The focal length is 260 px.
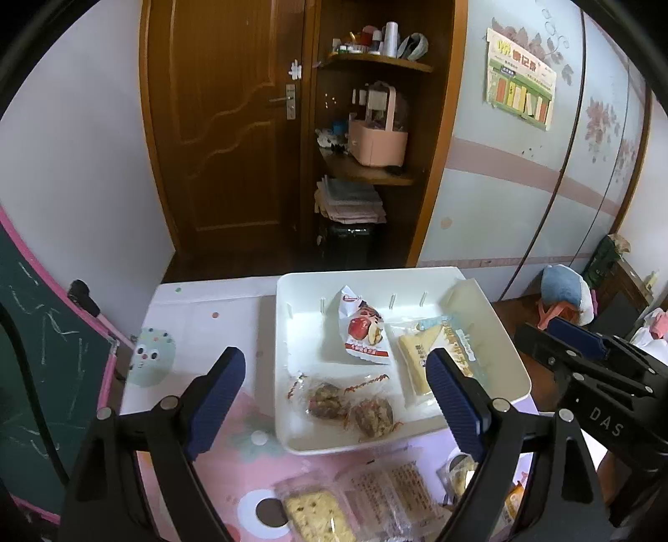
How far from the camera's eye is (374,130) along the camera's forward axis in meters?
0.765

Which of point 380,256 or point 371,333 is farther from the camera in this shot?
point 380,256

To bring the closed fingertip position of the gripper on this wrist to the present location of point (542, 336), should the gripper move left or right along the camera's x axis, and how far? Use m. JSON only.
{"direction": "right", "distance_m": 0.129}

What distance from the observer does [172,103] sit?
0.868 metres

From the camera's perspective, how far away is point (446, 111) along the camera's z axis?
0.582 meters

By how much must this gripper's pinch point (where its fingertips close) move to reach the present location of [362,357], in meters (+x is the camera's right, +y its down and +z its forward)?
(0.040, 0.062, 0.193)

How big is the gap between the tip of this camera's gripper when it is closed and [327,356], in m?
0.250

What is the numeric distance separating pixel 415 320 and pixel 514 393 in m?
0.206

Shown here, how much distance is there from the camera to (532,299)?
1.425 m

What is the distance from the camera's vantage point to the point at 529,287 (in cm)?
136.5

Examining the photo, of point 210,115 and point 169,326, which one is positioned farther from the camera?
point 210,115

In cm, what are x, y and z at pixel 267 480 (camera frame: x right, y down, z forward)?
(-7.7, 23.6, 23.2)

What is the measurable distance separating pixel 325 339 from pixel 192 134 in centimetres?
128.0

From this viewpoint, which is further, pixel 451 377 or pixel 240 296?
pixel 240 296

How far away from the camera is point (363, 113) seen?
1.049 meters

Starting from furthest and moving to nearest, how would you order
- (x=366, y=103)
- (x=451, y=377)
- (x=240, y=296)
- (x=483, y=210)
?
(x=483, y=210) → (x=366, y=103) → (x=240, y=296) → (x=451, y=377)

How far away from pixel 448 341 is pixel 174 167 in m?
1.487

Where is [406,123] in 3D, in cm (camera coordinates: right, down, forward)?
(27.2, -58.1, 77.9)

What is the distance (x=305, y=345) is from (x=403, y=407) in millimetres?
170

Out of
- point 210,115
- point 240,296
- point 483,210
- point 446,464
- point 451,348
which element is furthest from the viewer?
point 210,115

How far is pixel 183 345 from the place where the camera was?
0.358 meters

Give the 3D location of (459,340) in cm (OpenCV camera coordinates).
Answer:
(19.7, 9.0, 35.8)

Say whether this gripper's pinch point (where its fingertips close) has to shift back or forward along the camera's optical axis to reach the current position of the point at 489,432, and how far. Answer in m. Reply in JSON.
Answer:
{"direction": "back", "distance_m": 0.070}

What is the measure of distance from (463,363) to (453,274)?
15.5 cm

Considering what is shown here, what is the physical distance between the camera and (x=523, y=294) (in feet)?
4.591

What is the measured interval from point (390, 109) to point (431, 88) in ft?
0.569

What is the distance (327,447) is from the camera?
266 millimetres
